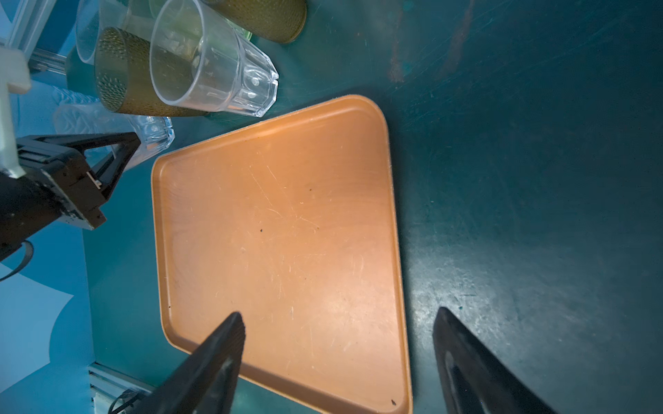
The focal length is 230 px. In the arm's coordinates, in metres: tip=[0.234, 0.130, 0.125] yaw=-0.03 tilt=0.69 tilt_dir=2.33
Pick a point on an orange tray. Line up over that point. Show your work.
Orange tray: at (275, 216)
Spot straight below the gripper: (396, 257)
Offset right in the picture ~ -0.134 m
Offset up in the picture ~ 0.024 m
Picture right, in the arm's axes = (cos(yaw), sin(yaw)) = (cos(-0.03), sin(-0.03)) = (1.000, -0.030)
Picture up, in the arm's axes = (-sin(yaw), cos(yaw)) = (0.030, 1.000)
Move = offset right * picture right + offset up * picture up = -0.134 * (1.000, -0.030) + 0.024 * (0.030, 1.000) = (-0.133, 0.028) m
New position = tip + move = (0.234, 0.130) + (-0.133, 0.028) = (0.101, 0.158) m
Distance to move = sqrt((-0.133)**2 + 0.028**2) = 0.136 m
Lined up before the move (within 0.02 m)? 0.136 >= 0.02, so no
